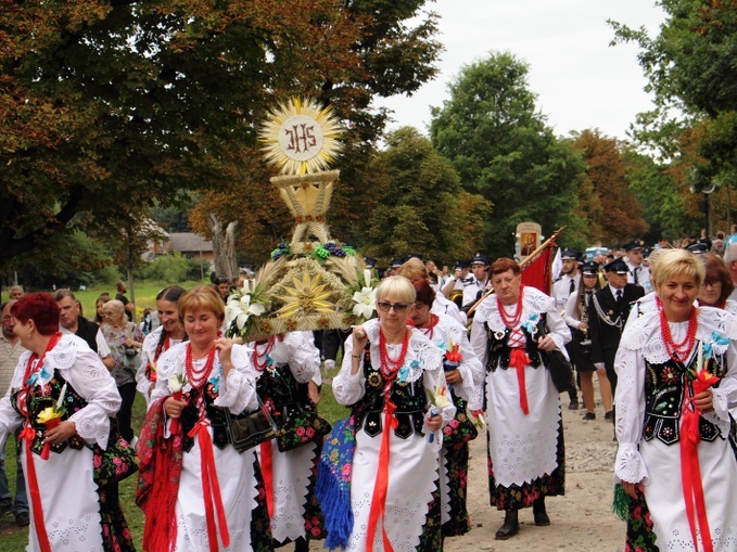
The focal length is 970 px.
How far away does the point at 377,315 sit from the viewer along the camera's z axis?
685 cm

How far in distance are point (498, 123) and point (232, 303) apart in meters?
56.5

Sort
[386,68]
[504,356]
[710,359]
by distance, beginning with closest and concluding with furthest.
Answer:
[710,359] < [504,356] < [386,68]

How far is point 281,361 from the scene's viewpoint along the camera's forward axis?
7325 mm

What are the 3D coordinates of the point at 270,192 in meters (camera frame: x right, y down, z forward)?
(-3.04, -2.60, 30.28)

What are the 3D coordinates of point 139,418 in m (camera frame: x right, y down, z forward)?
(-3.47, 2.15, 14.72)

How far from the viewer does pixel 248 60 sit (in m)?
18.5

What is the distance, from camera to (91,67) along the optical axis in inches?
659

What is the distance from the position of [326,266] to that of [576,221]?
186ft

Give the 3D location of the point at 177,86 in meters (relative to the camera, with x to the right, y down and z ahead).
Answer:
(-3.56, -3.54, 18.16)

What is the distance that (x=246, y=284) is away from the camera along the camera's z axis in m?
6.97

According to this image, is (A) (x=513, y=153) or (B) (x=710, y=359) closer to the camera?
(B) (x=710, y=359)

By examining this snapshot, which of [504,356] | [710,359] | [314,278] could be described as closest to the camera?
[710,359]

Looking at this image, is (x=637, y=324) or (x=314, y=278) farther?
(x=314, y=278)

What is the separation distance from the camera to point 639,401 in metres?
5.35

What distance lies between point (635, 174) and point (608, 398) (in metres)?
36.5

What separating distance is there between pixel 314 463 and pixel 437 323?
149 cm

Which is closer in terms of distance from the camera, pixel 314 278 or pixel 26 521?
pixel 314 278

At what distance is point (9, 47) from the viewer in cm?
1315

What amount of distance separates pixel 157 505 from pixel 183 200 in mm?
14271

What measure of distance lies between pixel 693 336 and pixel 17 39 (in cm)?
1136

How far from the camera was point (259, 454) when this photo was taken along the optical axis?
7.40m

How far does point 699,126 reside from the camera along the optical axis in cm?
3436
